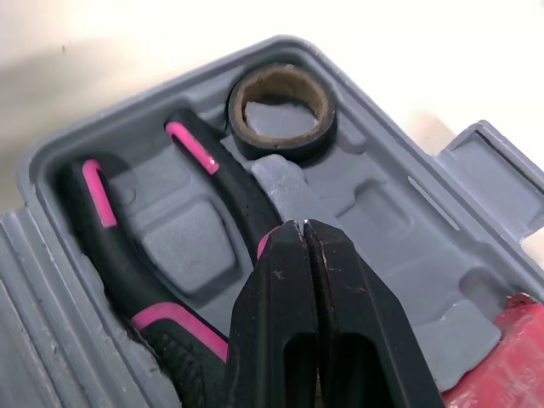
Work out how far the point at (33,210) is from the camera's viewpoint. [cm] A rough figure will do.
10cm.
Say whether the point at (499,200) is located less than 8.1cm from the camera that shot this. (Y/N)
N.
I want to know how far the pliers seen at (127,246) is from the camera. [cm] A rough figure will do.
10cm.
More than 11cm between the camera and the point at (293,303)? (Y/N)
N.
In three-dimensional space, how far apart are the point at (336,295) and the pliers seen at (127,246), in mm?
68mm.
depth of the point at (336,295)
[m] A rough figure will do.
0.06m.
